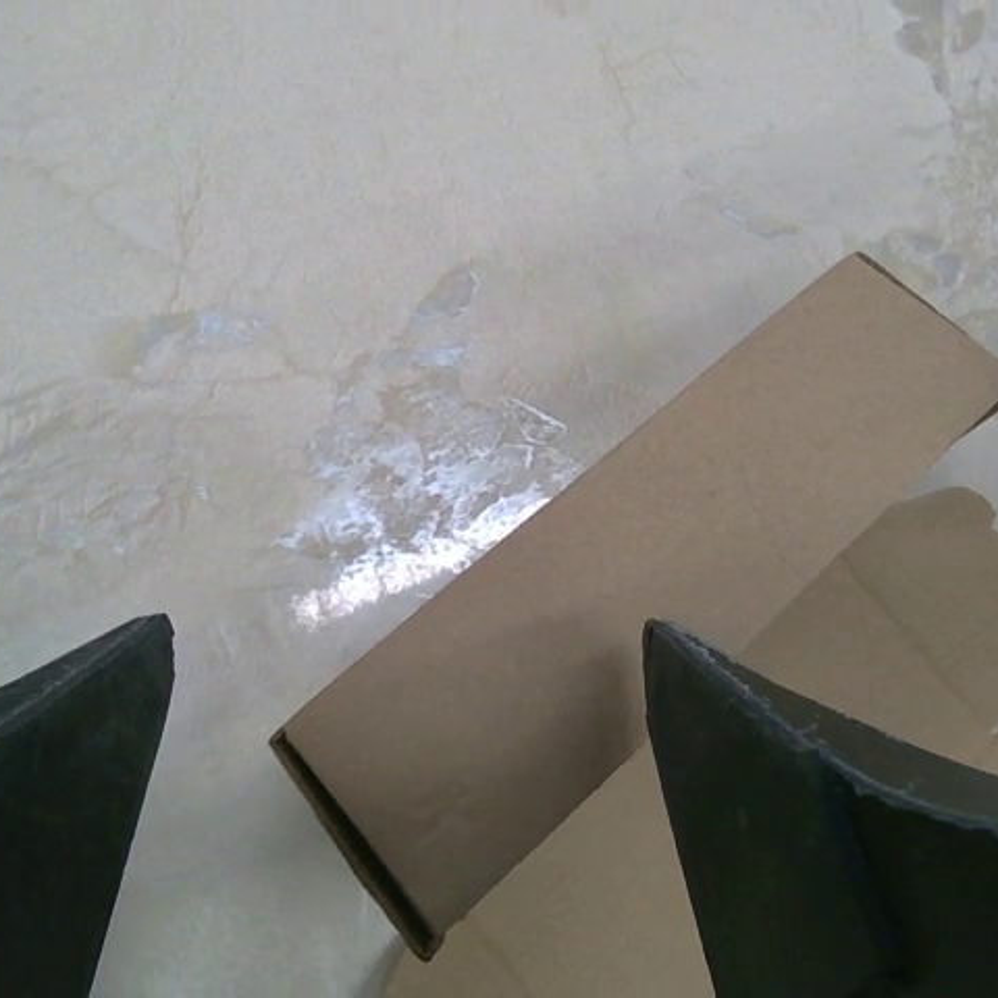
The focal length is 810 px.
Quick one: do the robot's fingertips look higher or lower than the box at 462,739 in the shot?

higher

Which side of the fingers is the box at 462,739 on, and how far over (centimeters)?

1.1 cm to the right

